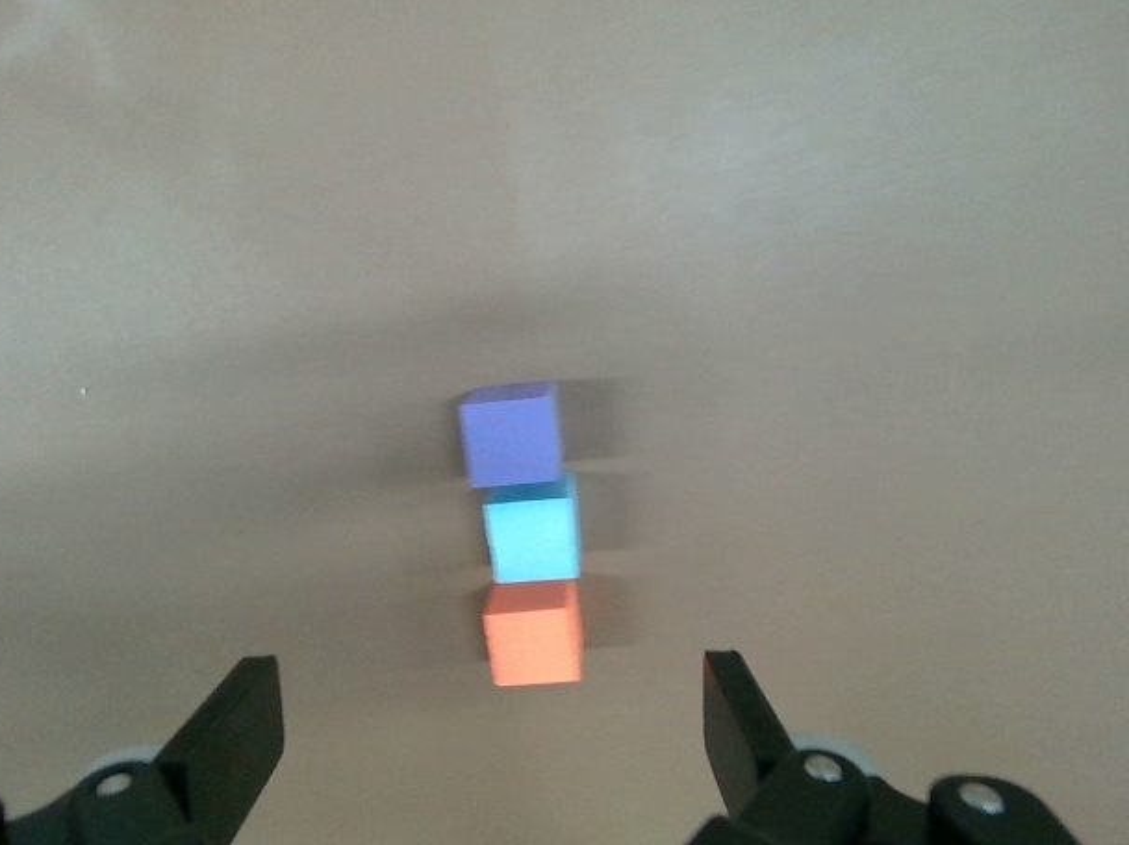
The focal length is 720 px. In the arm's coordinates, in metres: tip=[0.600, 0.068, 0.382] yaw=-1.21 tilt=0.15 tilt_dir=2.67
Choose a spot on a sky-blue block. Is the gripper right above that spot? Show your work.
Sky-blue block: pixel (532, 534)
Going straight down, the gripper lands at: (579, 371)
Offset right in the image ≈ -0.030 m
Offset up in the image ≈ -0.108 m
Image right, in the arm's axes = (cos(yaw), sin(yaw)) = (cos(-1.21), sin(-1.21)) = (0.353, -0.936)
Image up, in the arm's axes = (-sin(yaw), cos(yaw)) = (0.936, 0.353)
Move = offset right × image right + offset up × image up = -0.030 × (0.353, -0.936) + (-0.108) × (0.936, 0.353) = (-0.112, -0.010) m
New position = tip + move = (0.600, 0.068) + (-0.112, -0.010) = (0.488, 0.058) m
Distance to move = √((-0.112)² + (-0.010)²) = 0.112 m
Lined up (within 0.02 m)? 0.112 ≥ 0.02, so no
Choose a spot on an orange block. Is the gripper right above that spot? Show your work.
Orange block: pixel (529, 617)
Going straight down, the gripper lands at: (579, 371)
Offset right in the image ≈ -0.034 m
Offset up in the image ≈ -0.172 m
Image right, in the arm's axes = (cos(yaw), sin(yaw)) = (cos(-1.21), sin(-1.21)) = (0.353, -0.936)
Image up, in the arm's axes = (-sin(yaw), cos(yaw)) = (0.936, 0.353)
Move = offset right × image right + offset up × image up = -0.034 × (0.353, -0.936) + (-0.172) × (0.936, 0.353) = (-0.173, -0.029) m
New position = tip + move = (0.600, 0.068) + (-0.173, -0.029) = (0.427, 0.039) m
Distance to move = √((-0.173)² + (-0.029)²) = 0.175 m
Lined up (within 0.02 m)? 0.175 ≥ 0.02, so no
